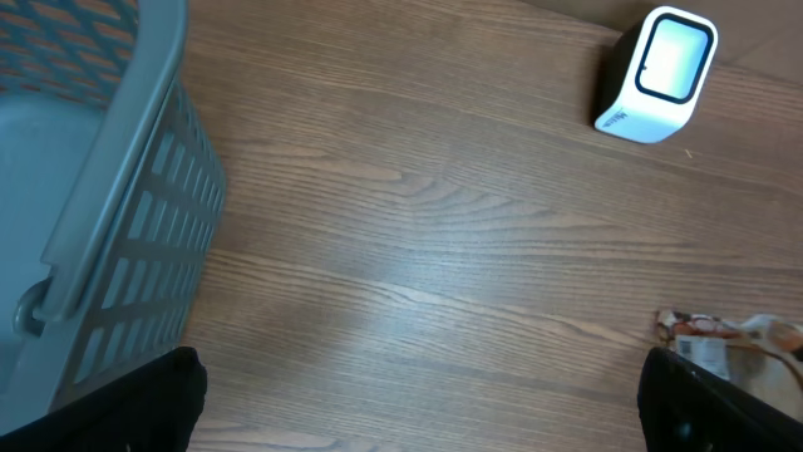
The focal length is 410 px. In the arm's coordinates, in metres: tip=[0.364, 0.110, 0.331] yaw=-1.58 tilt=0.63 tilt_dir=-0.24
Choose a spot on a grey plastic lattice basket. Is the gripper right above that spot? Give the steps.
Grey plastic lattice basket: at (113, 180)
Where the gripper would land: (348, 309)
Gap right in the image: about -0.104 m
Gap up in the image: about 0.062 m
Image right, in the arm's axes = (cos(yaw), sin(yaw)) = (cos(-1.58), sin(-1.58)) = (-0.009, -1.000)
Image up, in the arm's axes = (-sin(yaw), cos(yaw)) = (1.000, -0.009)
Move = gap right * image right + gap up * image up = -0.104 * (-0.009, -1.000) + 0.062 * (1.000, -0.009) = (0.063, 0.103) m
Target = tip + move = (0.364, 0.110) + (0.063, 0.103) = (0.427, 0.213) m
Length of the move = sqrt(0.063^2 + 0.103^2) = 0.121 m
Lined up (within 0.02 m)? 0.121 >= 0.02, so no
